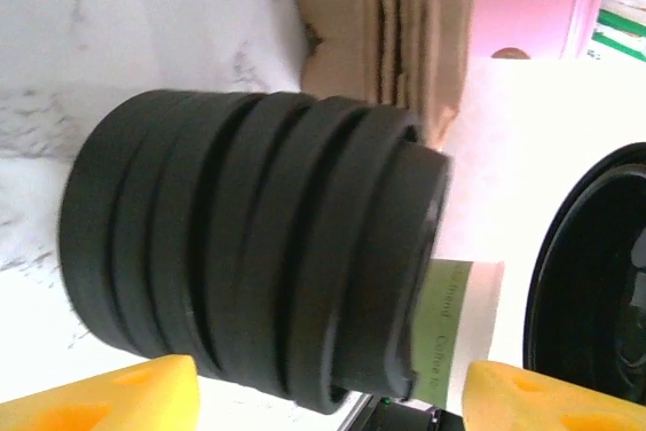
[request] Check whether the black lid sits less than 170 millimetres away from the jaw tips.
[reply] Yes
